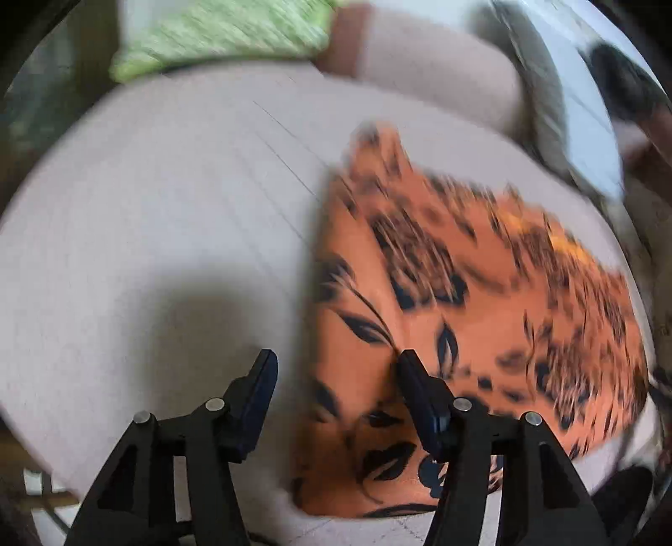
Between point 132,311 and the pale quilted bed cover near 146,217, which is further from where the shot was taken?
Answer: pale quilted bed cover near 146,217
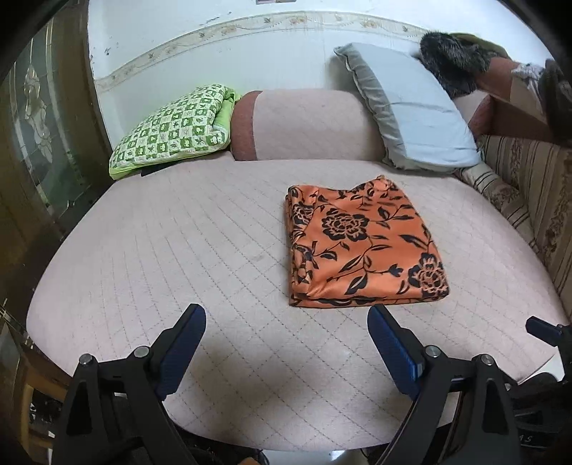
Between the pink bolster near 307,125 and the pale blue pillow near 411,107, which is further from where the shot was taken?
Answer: pink bolster
